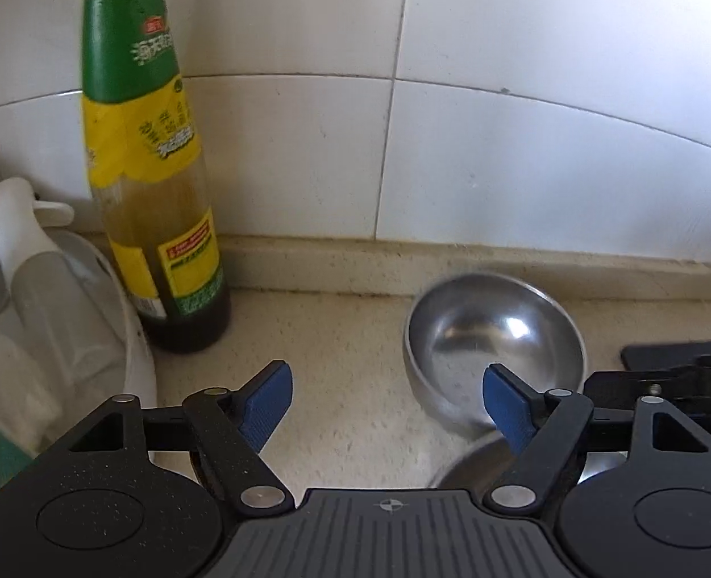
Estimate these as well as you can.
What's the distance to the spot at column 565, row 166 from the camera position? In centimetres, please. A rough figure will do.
roughly 27 cm

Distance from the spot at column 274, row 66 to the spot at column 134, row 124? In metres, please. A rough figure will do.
roughly 0.10 m

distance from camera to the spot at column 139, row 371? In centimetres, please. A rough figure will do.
roughly 21 cm

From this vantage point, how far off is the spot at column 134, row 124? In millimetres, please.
roughly 166 mm

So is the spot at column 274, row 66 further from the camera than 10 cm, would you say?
yes

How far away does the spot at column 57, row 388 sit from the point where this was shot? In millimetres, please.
roughly 191 mm

